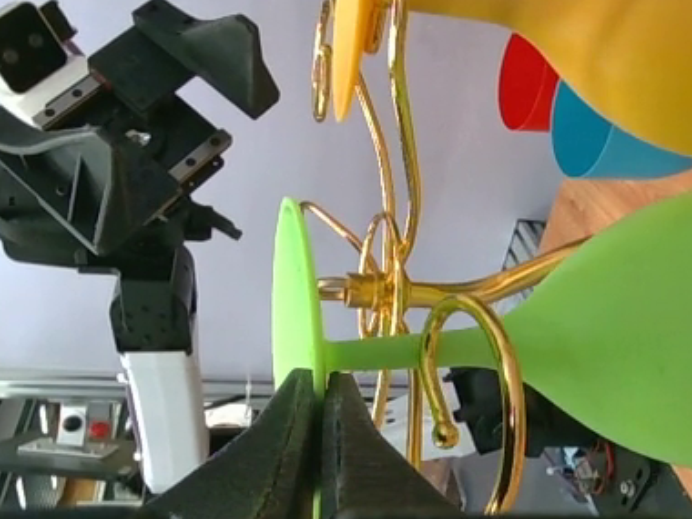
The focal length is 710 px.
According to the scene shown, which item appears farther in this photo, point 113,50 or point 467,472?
point 467,472

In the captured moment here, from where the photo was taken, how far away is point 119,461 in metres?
0.906

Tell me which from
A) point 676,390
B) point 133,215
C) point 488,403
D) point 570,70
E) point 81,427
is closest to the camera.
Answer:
point 676,390

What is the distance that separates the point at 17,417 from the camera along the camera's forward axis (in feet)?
14.741

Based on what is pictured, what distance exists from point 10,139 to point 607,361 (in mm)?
329

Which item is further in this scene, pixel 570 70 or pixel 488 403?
pixel 488 403

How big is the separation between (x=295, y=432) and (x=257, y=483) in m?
0.021

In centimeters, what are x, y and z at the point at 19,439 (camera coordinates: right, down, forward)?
(-45.1, 24.9, 96.6)

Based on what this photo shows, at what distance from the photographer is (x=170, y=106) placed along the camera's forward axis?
43.2cm

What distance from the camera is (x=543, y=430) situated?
2.131 feet

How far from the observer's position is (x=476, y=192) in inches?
35.39

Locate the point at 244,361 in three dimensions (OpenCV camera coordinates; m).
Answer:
(-0.143, 0.146, 1.004)

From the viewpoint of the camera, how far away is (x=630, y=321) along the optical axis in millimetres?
155

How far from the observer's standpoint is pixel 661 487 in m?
0.585

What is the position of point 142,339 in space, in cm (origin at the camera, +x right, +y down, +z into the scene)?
(-15.2, 6.0, 52.9)

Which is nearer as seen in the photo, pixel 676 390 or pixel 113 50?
pixel 676 390

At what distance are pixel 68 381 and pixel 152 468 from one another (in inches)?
16.06

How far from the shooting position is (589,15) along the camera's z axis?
8.02 inches

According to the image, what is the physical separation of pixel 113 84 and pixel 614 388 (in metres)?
0.352

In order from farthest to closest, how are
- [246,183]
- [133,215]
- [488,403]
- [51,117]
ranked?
[246,183] > [488,403] > [51,117] > [133,215]

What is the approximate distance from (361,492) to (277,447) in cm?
2.0

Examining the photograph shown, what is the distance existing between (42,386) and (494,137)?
680 mm

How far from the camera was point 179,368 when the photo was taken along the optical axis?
55.4cm
